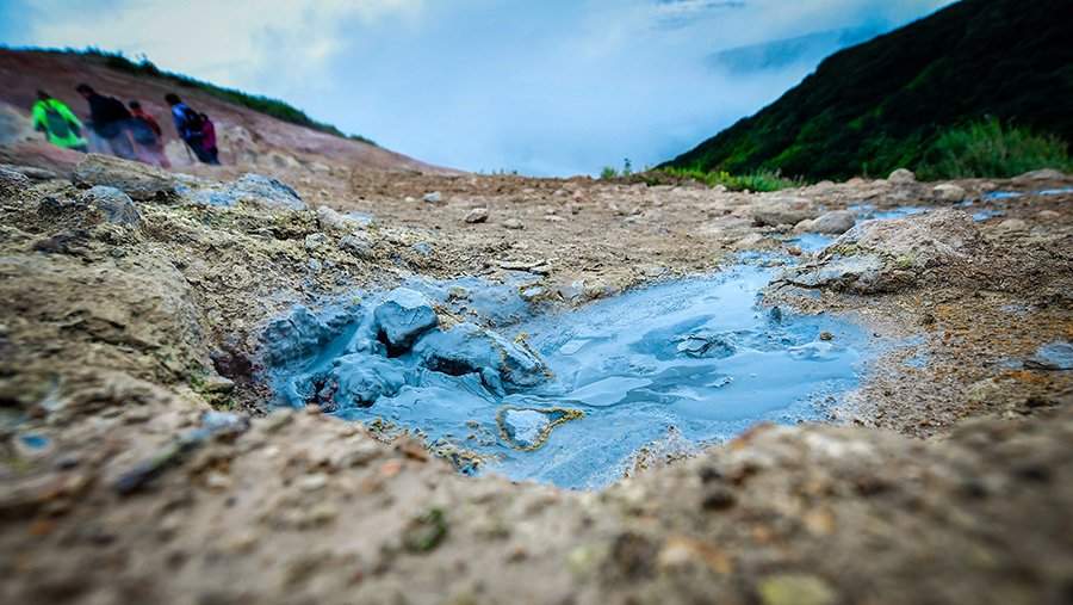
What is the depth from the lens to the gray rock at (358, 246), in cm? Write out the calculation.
Edges: (340, 237), (374, 254)
Physical size across the view ≈ 31.2 cm
Apparent size = √((374 - 340)² + (254 - 237)²) = 38 px
Focal length ≈ 490 px
Depth = focal length · physical size / apparent size = 490 · 31.2 / 38 = 402.3 cm
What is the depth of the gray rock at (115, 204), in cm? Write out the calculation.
Edges: (91, 187), (138, 225)
Physical size across the view ≈ 35.6 cm
Apparent size = √((138 - 91)² + (225 - 187)²) = 60 px
Depth = focal length · physical size / apparent size = 490 · 35.6 / 60 = 290.7 cm
